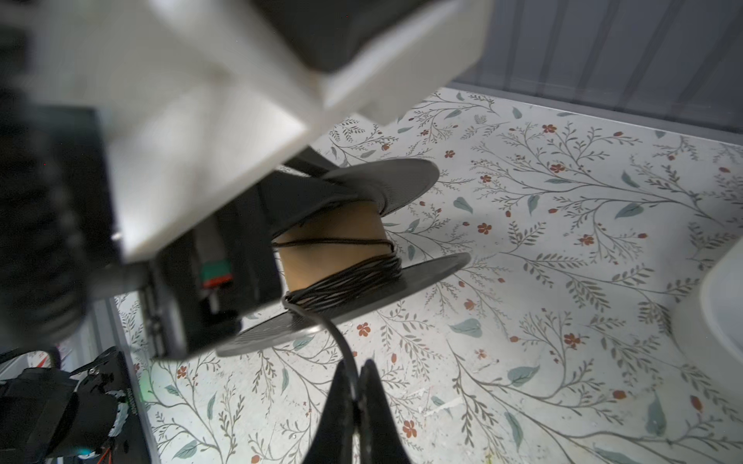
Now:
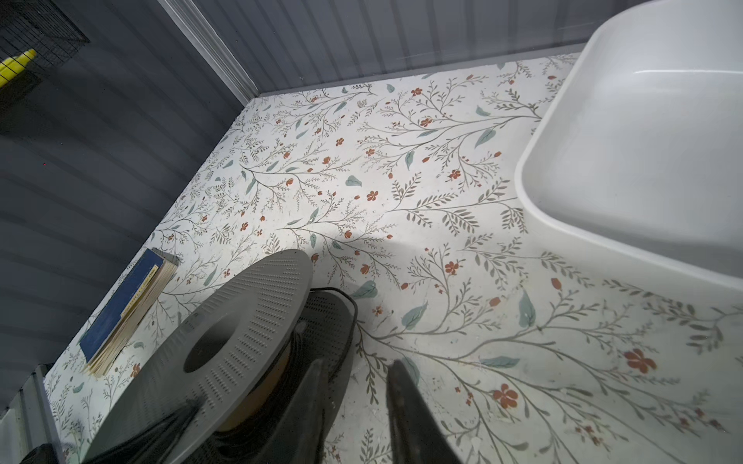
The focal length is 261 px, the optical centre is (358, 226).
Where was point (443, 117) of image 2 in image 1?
[579, 169]
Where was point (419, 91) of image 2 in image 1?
[553, 128]
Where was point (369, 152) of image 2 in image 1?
[485, 178]
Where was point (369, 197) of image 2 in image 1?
[481, 229]
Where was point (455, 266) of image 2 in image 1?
[576, 340]
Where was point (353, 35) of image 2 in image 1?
[491, 42]
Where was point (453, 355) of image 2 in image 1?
[564, 432]
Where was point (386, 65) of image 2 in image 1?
[511, 83]
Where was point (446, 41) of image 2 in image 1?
[597, 83]
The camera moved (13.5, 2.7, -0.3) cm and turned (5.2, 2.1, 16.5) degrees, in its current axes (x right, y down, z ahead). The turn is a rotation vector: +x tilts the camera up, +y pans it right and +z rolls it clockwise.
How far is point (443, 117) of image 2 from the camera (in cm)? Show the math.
Same point in image 1: (579, 169)
Lens distortion: small
Corrected for the turn = (579, 169) rotated by (-5.2, -2.1, -16.5) degrees = (538, 139)
Shift in x = 538 - 443 = 95 px
Pixels from centre = 538 - 358 = 180 px
Depth = (focal length * move right - pixels from centre * move ahead) / shift = (261 * 13.5 - 180 * (-0.3)) / 95 = (3523.5 - (-54)) / 95 = 3577.5 / 95 = 37.7 cm
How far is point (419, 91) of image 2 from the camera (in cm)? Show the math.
Same point in image 1: (553, 128)
Lens distortion: small, but non-square pixels can throw off triangulation
Depth ≈ 42.1 cm
